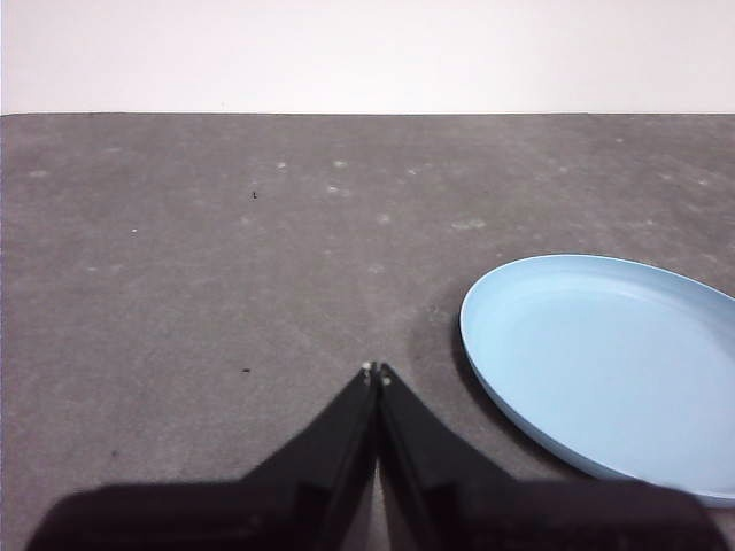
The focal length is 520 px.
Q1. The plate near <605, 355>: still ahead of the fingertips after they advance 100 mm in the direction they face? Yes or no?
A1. yes

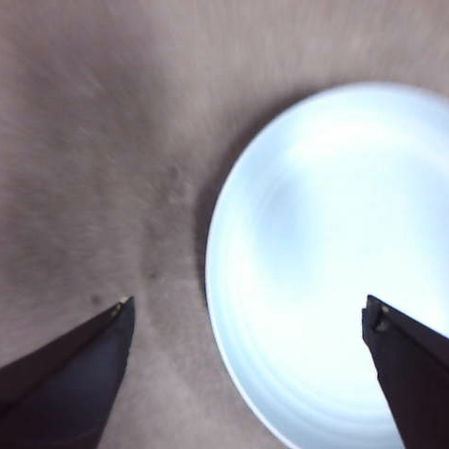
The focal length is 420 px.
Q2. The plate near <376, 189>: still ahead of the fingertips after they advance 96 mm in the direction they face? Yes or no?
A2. yes

